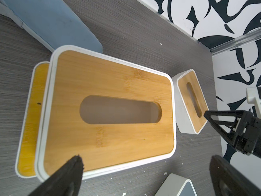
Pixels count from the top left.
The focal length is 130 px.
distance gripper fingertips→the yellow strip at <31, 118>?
0.148 m
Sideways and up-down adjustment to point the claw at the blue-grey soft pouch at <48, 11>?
left: 0.168 m; up: 0.094 m
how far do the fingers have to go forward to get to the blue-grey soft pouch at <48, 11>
0.203 m
